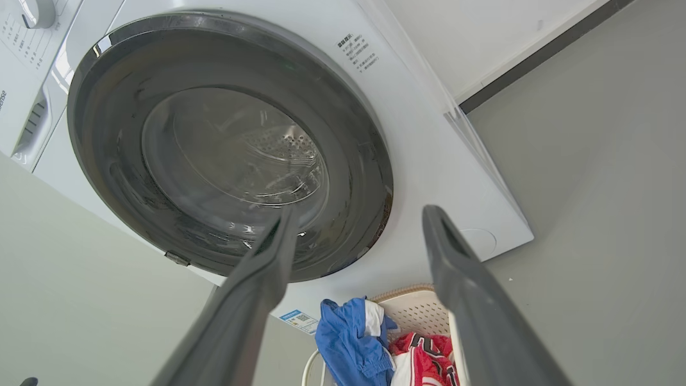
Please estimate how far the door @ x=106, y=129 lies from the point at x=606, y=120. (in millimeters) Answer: 941mm
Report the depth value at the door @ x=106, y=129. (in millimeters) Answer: 461mm
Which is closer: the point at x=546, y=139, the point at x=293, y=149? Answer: the point at x=293, y=149
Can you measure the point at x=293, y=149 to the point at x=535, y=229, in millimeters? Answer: 507mm
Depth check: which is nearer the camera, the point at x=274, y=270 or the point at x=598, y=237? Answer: the point at x=274, y=270
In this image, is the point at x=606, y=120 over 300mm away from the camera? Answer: yes
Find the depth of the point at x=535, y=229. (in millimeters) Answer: 628mm
